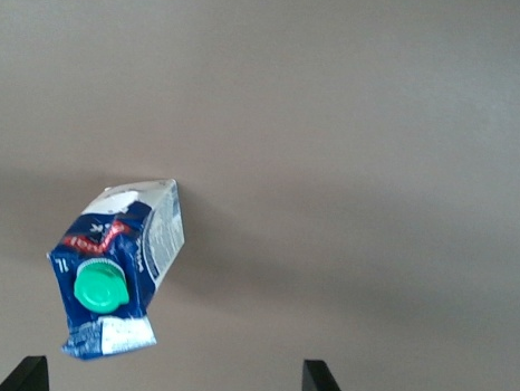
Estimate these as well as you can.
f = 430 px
Q: Determine whether the green cap located at (99, 286) is within 200 millimeters of the end-effector fingertips.
A: yes
